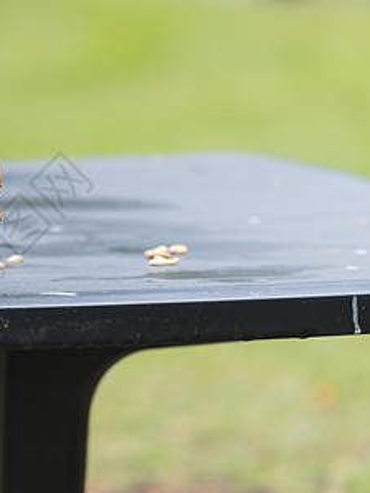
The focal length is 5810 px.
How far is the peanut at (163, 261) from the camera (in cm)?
422.7
